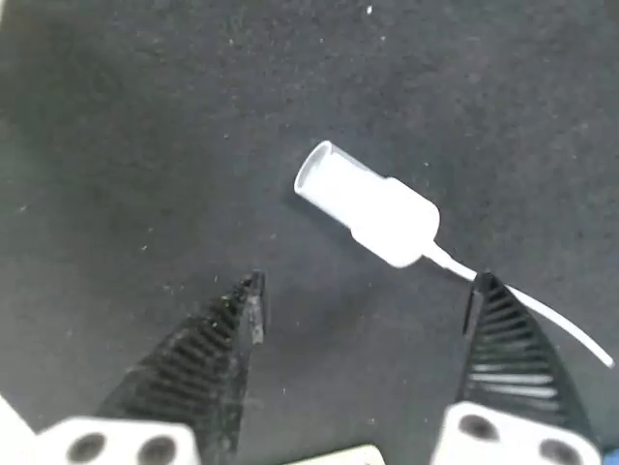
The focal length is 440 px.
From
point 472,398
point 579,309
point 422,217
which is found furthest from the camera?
point 579,309

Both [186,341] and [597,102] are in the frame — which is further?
[597,102]

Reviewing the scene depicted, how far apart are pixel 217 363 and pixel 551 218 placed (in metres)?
0.135

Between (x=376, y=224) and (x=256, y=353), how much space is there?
0.079 m

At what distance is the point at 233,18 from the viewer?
0.117 metres

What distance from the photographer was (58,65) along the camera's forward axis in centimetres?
11.8

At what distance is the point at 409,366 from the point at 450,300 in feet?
0.135

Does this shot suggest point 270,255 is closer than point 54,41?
No

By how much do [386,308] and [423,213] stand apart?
0.156ft

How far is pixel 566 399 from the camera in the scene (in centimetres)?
8.0

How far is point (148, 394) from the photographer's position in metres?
0.086

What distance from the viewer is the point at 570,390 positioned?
83 mm

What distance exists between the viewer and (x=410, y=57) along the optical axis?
128mm

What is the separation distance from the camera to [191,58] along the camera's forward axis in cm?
12.1

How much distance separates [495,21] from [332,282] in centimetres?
10.2

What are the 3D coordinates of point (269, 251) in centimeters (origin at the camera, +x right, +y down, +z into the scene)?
(-1.2, 0.9, 15.9)

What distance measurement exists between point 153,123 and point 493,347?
0.108 m

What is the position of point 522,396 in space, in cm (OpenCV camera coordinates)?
(4.1, 3.2, 8.2)

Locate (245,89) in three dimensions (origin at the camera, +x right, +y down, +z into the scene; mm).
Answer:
(-17, -40, 127)

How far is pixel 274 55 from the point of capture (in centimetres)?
12.4

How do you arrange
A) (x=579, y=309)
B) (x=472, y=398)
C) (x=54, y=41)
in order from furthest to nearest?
(x=579, y=309)
(x=54, y=41)
(x=472, y=398)

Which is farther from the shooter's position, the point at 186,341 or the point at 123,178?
the point at 123,178

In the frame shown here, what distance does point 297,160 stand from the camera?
141 mm
